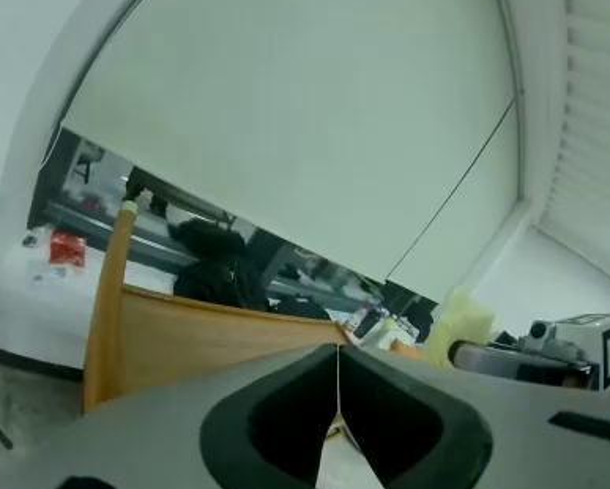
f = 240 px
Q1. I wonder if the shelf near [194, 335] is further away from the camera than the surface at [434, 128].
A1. No

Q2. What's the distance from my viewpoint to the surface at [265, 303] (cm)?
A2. 108.3 cm

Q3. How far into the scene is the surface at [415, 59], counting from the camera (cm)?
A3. 76.1 cm

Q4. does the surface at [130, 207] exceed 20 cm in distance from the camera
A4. Yes

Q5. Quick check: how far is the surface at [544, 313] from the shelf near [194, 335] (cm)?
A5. 408.6 cm

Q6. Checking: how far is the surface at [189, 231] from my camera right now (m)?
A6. 1.092 m

